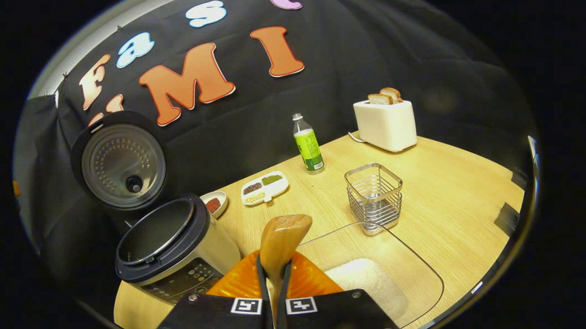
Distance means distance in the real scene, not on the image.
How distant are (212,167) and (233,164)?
9.3cm

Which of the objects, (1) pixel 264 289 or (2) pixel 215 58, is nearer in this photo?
(1) pixel 264 289

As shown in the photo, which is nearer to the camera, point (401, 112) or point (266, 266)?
point (266, 266)

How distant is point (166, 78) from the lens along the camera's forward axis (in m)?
0.500

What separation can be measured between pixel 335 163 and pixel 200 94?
0.592 m

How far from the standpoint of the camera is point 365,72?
0.718m

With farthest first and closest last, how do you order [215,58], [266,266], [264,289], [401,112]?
[215,58] > [401,112] > [266,266] > [264,289]

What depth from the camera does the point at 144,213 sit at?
0.305 m

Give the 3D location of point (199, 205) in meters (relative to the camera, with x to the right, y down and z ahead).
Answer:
(-0.154, 0.078, 0.256)

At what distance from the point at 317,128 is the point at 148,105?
0.757 metres

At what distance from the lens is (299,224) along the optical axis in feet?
0.341

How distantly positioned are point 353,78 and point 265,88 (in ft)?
1.404

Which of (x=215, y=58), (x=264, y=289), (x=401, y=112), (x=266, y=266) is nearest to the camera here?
(x=264, y=289)

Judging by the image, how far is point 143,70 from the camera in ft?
1.463

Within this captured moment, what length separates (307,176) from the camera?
56.5 centimetres

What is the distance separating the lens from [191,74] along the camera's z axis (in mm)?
532

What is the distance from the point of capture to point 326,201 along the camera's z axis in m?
0.411

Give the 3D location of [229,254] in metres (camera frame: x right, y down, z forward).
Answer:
(-0.094, 0.157, 0.225)

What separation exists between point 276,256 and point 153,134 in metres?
0.370

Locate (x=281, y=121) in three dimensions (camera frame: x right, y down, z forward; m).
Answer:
(-0.046, -0.205, 0.714)

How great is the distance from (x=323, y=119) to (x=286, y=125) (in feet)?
0.559

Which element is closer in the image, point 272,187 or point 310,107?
point 272,187

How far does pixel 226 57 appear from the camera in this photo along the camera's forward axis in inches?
21.59
